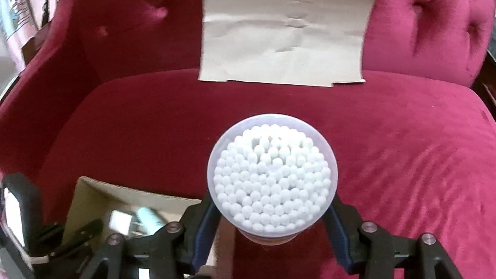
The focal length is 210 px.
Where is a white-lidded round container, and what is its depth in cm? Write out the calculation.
Pixel: (280, 119)
Opposite edges: (226, 131), (318, 219)
Size in pixels = √((318 - 226)² + (219 - 131)²) = 127 px
Actual size ≈ 5.6 cm
Depth = focal length × actual size / size in pixels = 210 × 5.6 / 127 = 9.3 cm
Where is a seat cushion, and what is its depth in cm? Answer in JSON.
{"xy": [420, 149], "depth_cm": 26.4}
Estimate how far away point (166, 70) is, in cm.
42.8
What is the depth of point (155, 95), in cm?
36.6
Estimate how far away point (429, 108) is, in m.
0.31
